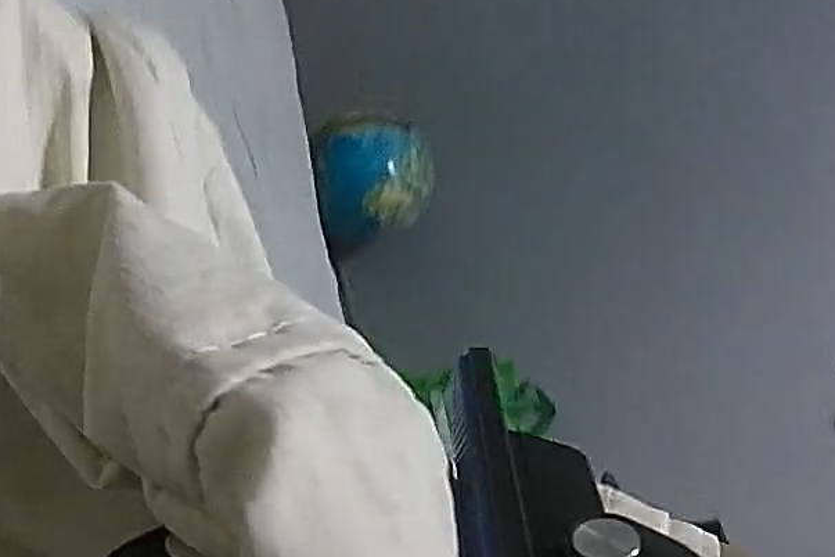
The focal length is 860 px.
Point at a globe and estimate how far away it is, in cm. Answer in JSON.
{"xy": [374, 164], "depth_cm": 193.1}
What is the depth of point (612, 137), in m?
2.089
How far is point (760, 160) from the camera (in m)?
1.911
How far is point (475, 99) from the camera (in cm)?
230.6
